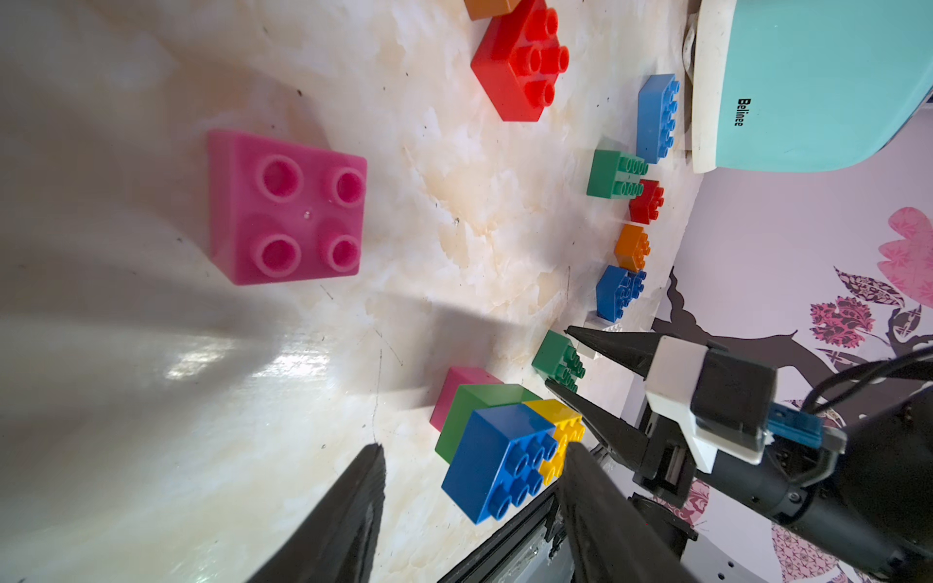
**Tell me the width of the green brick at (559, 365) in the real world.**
1.2 inches

